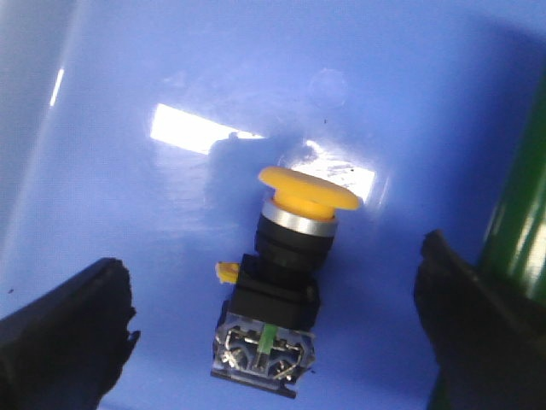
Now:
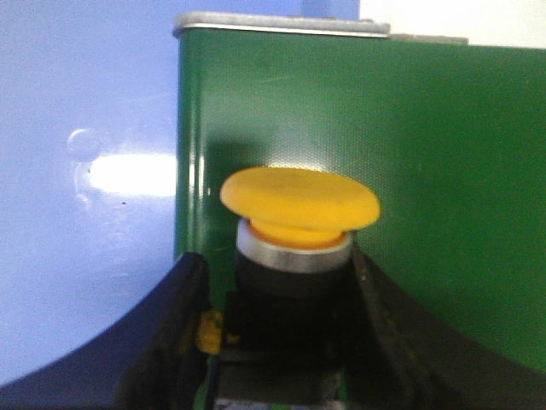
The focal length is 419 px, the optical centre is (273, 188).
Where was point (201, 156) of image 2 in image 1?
out of view
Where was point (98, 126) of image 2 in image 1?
[353, 74]
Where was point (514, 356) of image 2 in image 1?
out of view
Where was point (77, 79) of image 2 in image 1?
[347, 10]
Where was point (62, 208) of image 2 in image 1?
[284, 159]
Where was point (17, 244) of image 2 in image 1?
[222, 185]
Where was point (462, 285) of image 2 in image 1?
out of view
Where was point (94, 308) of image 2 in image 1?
hidden
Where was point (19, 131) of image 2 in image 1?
[263, 56]
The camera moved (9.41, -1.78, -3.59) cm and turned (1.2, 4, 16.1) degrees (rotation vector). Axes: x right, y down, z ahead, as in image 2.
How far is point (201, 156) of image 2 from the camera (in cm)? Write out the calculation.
Same point in image 1: out of view, so can't triangulate
Depth by eye ≈ 15.1 cm
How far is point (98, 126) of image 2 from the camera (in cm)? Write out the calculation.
Same point in image 1: (353, 74)
Lens distortion: small
With the camera's turn undone = (353, 74) rotated by (-1.2, -4, -16.1) degrees = (290, 71)
Parallax in x = 290 − 98 = 192 px
Pixels from centre = 290 − 273 = 17 px
Depth = (focal length × move right − pixels from centre × move ahead) ÷ parallax = (419 × 9.41 − 17 × (-3.59)) ÷ 192 = (3942.79 − (-61.03)) ÷ 192 = 4003.82 ÷ 192 = 20.9 cm
